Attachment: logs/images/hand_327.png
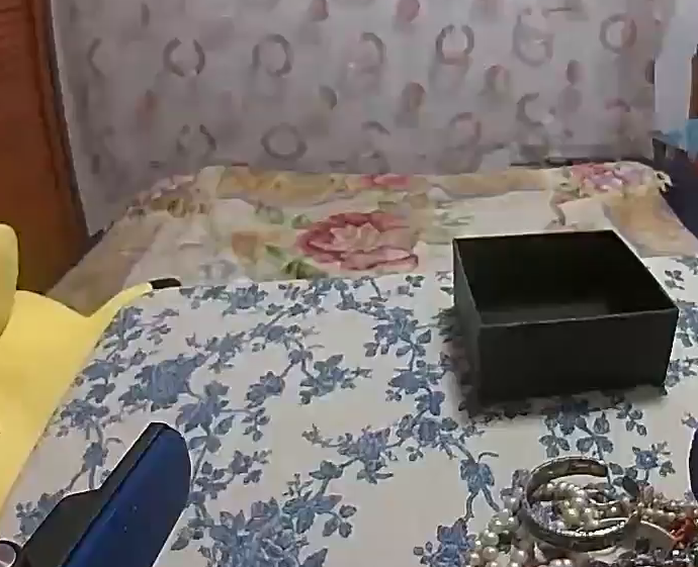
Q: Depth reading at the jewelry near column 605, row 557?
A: 0.9 feet
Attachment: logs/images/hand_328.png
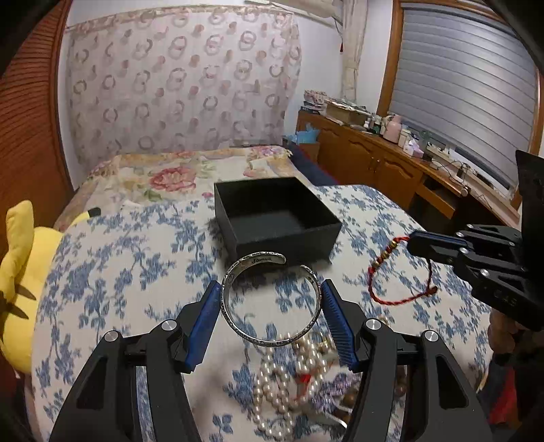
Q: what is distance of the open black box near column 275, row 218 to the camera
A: 1.1 feet
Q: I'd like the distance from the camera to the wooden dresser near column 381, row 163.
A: 4.3 feet
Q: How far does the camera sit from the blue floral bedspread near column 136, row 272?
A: 0.7 feet
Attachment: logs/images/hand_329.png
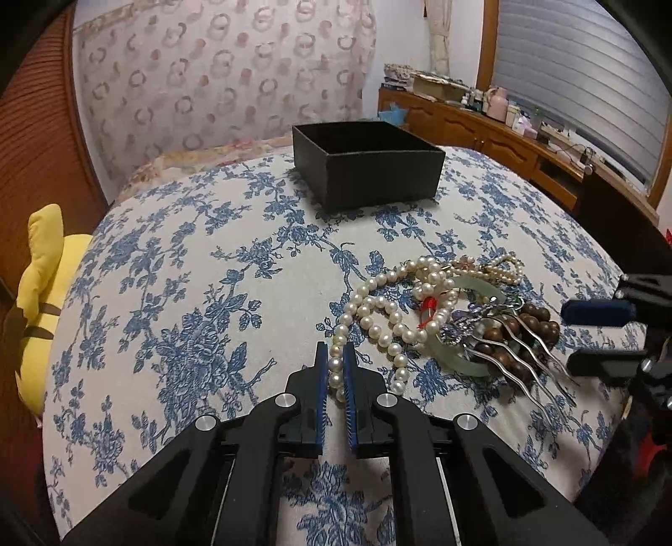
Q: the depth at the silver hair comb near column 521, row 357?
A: 0.4 feet
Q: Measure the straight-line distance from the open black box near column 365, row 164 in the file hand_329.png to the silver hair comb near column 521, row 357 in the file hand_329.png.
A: 0.6 feet
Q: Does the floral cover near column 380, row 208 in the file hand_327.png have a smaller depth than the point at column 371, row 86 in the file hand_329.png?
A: yes
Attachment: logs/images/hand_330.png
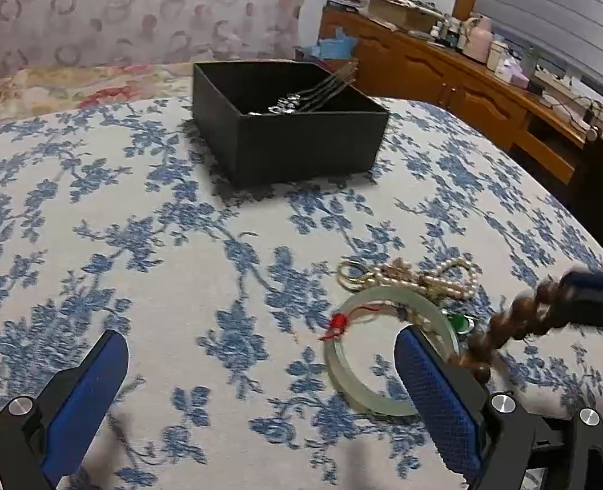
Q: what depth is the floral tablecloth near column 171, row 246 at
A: 0.6 feet
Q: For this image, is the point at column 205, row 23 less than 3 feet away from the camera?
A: no
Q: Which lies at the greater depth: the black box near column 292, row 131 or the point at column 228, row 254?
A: the black box near column 292, row 131
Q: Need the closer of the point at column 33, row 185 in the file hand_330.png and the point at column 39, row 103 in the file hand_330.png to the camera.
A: the point at column 33, row 185 in the file hand_330.png
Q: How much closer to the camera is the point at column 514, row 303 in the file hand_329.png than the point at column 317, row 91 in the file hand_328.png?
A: 5.9 feet
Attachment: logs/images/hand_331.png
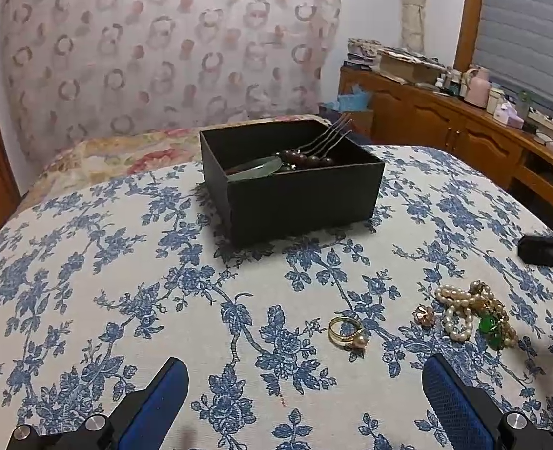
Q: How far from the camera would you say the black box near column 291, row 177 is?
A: 0.7 feet
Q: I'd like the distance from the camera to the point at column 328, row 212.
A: 0.8 feet
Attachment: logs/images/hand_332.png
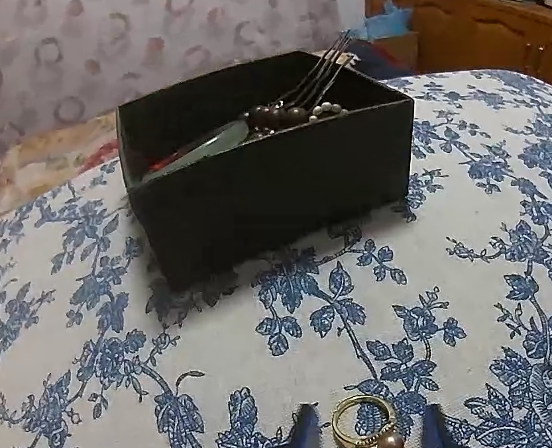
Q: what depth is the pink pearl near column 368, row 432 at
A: 0.4 feet
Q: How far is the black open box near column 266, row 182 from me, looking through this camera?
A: 0.6 feet
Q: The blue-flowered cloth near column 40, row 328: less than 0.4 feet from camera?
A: no
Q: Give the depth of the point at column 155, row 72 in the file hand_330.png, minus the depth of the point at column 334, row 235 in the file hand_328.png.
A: 2.9 feet
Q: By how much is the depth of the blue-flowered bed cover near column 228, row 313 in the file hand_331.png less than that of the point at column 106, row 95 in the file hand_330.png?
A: 2.5 feet
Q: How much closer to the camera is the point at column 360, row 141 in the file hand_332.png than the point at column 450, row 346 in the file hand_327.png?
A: 0.9 feet
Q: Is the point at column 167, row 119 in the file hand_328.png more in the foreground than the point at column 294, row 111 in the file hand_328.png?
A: yes
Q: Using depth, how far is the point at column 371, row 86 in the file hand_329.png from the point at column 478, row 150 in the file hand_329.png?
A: 3.9 feet
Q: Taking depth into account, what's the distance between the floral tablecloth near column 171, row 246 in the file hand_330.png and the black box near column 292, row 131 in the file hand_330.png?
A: 0.4 feet
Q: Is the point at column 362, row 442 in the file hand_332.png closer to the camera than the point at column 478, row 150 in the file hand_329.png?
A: yes
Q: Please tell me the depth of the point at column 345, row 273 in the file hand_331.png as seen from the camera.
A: 0.7 feet
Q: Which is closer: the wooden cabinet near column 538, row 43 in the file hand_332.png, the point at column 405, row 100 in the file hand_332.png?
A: the point at column 405, row 100 in the file hand_332.png
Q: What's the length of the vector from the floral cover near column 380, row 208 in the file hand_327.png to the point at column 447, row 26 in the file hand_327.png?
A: 3.3 feet
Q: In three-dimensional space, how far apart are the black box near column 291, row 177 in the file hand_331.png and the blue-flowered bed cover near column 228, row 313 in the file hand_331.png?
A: 0.3 feet
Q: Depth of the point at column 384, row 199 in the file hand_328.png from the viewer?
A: 1.5 feet
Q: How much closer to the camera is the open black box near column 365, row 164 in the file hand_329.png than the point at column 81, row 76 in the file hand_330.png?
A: 2.6 feet
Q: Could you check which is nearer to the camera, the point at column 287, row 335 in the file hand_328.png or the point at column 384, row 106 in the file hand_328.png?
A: the point at column 287, row 335 in the file hand_328.png
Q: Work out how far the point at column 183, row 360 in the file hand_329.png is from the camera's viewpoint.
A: 0.4 feet
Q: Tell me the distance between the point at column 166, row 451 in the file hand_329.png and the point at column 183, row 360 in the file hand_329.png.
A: 0.3 feet
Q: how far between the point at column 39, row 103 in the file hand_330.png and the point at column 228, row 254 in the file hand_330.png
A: 3.6 feet
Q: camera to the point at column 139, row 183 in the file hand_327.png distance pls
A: 7.6 feet
